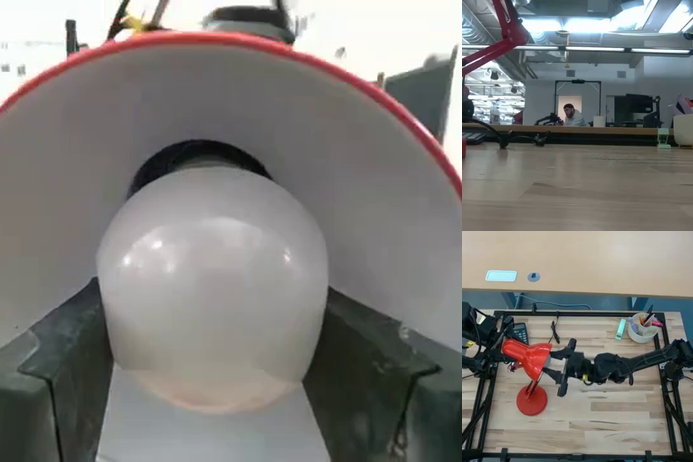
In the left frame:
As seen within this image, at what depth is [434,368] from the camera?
6.5cm

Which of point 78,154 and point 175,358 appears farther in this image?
point 78,154

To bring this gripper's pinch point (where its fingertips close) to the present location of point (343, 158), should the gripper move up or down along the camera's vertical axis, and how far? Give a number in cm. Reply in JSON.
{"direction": "up", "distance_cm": 3.6}

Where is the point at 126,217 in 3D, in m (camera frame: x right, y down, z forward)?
(-0.023, -0.003, 0.088)

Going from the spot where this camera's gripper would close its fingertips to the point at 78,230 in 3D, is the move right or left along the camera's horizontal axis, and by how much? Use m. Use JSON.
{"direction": "left", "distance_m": 0.038}

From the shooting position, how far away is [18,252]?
115 mm

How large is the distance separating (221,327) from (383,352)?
2.8 centimetres

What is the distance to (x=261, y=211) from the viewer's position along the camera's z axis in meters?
0.087

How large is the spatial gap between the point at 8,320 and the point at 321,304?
0.092 metres

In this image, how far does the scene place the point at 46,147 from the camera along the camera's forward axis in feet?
0.327

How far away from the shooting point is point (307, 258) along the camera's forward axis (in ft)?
0.290

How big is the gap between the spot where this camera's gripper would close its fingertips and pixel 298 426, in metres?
0.046

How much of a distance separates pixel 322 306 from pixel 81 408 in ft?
0.169

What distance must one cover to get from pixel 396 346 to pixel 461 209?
0.045 m

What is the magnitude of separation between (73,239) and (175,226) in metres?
0.053

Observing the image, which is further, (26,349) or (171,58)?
(171,58)

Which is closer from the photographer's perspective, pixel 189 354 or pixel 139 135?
pixel 189 354

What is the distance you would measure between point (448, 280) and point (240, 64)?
0.070 meters

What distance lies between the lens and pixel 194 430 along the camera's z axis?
4.71 inches

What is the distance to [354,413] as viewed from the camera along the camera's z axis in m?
0.077

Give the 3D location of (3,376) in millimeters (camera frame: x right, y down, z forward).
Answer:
(-33, 21, 56)

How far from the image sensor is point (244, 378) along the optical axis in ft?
0.283

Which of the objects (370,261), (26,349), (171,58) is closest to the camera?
(26,349)

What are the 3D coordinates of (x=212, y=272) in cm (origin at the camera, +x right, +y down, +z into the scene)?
(-0.4, 0.8, 8.0)

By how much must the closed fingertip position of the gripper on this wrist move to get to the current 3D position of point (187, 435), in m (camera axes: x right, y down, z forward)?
(-0.005, 0.041, 0.010)

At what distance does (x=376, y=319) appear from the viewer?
0.082 meters

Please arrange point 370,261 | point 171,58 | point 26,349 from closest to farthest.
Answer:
1. point 26,349
2. point 171,58
3. point 370,261
